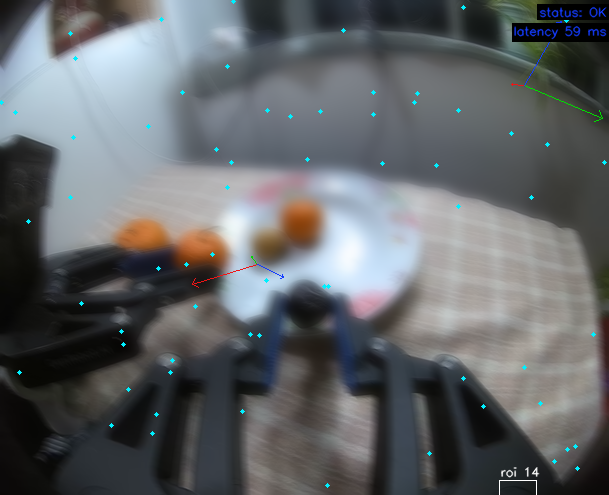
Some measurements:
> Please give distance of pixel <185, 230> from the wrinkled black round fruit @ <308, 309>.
Around 225 mm.
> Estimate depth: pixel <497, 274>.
Around 160 mm.
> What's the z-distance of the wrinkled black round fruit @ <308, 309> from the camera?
Around 117 mm.
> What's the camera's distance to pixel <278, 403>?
Around 124 mm.
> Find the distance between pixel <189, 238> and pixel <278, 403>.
Around 122 mm.
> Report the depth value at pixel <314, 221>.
Around 199 mm.
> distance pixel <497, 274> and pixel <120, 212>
Around 591 mm.
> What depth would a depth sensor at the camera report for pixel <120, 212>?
Around 360 mm.
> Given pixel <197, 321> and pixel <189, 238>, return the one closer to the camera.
Pixel <189, 238>.
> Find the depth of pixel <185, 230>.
Around 272 mm.
